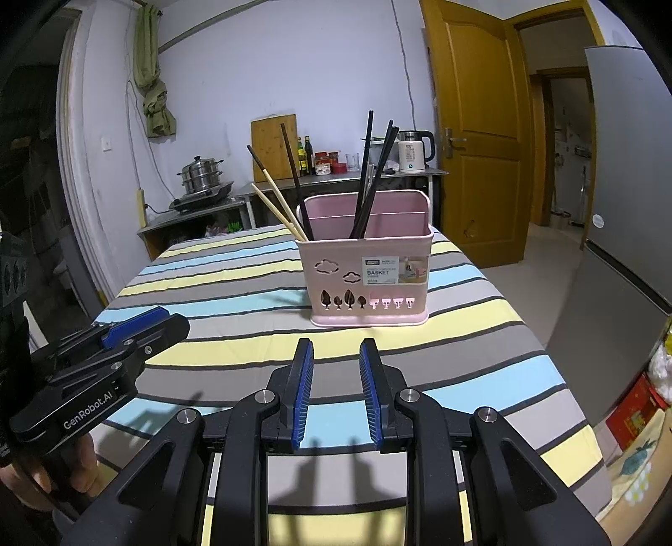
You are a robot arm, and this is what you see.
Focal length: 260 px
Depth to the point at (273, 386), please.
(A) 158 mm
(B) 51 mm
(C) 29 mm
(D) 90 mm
(D) 90 mm

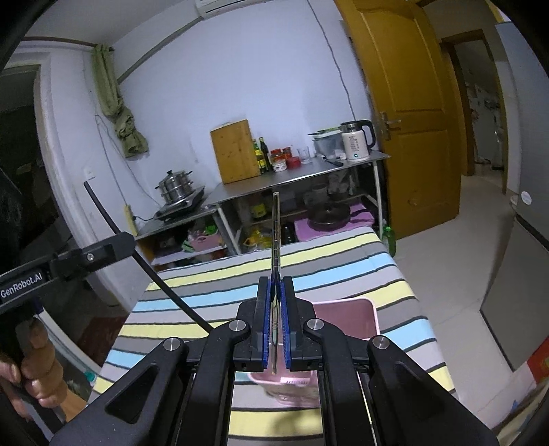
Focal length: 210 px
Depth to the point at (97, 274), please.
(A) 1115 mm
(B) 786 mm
(A) 1115 mm

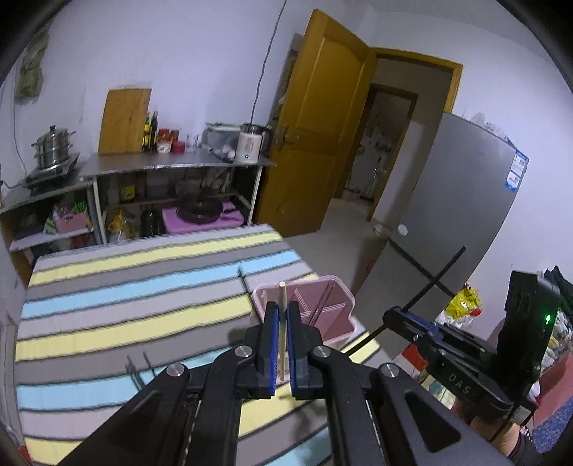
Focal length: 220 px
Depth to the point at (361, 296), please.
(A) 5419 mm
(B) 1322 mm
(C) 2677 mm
(B) 1322 mm

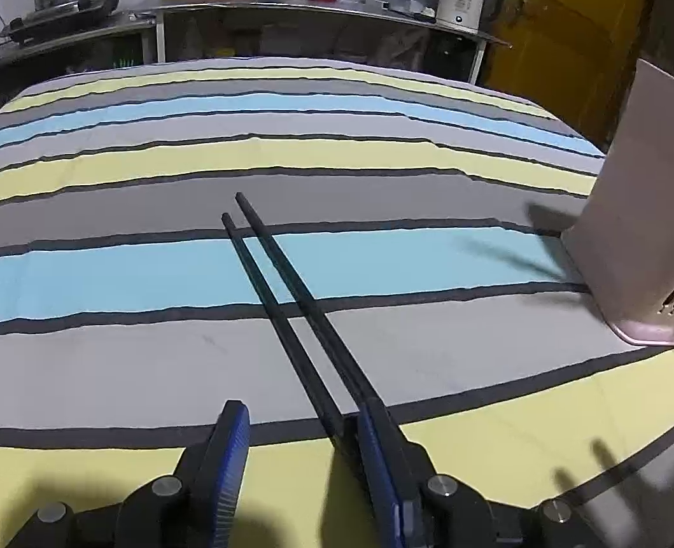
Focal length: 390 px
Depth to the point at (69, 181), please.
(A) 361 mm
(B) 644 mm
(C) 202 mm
(C) 202 mm

